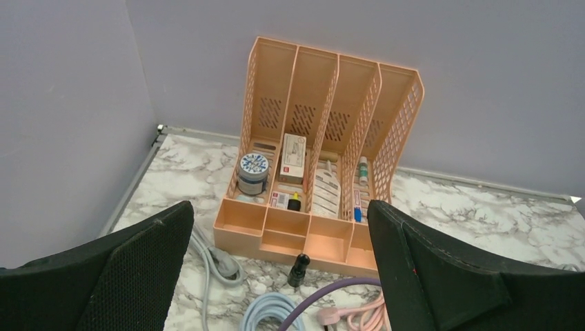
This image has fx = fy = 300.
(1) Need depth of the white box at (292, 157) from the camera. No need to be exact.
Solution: approx. 692 mm
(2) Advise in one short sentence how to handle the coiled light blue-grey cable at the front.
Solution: Grasp the coil gently across its loops and lift it slowly so it doesn't snag on the other cables.
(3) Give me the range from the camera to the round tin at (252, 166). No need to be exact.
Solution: approx. 617 mm
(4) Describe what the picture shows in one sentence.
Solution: Two dark gripper fingers face a peach-coloured organizer with tall slotted compartments holding small items, set on a marble-patterned surface with several cables in front of it.
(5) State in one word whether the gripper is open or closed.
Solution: Open
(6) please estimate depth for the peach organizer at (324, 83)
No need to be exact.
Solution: approx. 629 mm
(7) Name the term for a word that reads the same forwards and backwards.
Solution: A palindrome
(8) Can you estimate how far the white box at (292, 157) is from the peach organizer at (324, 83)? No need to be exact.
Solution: approx. 180 mm
